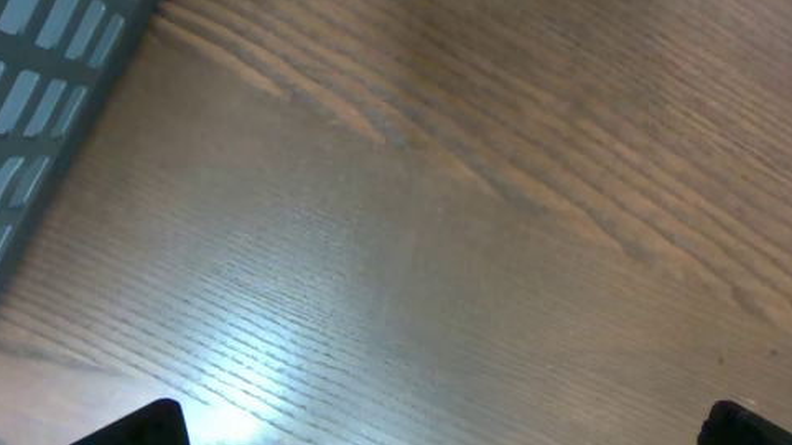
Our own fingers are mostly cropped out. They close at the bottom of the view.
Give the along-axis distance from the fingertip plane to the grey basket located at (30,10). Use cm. about 12.6cm
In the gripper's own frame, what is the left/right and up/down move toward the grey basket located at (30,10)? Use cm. 14.0cm to the left and 6.3cm up
